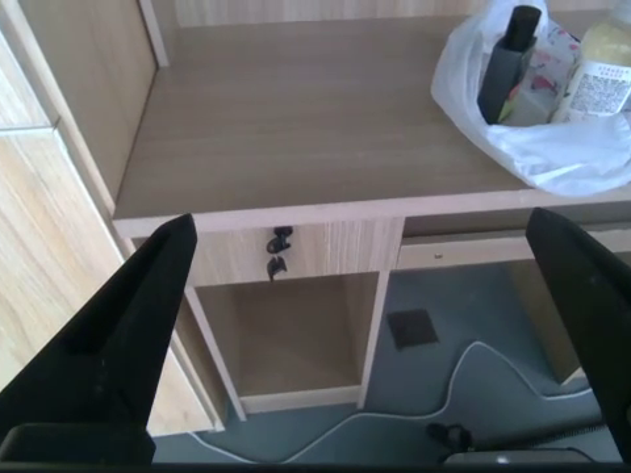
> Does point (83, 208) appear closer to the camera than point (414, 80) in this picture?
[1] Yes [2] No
1
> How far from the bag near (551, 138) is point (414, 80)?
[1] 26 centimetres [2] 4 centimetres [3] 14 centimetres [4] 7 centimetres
1
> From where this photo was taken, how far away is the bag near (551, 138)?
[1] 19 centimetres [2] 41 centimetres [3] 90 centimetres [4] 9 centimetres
2
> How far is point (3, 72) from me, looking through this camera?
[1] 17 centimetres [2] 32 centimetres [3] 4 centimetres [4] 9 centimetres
2
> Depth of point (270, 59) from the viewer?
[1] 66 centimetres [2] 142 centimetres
1
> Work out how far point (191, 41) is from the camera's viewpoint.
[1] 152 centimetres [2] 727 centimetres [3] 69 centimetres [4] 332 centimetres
3
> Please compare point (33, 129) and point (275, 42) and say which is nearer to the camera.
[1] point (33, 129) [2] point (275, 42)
1
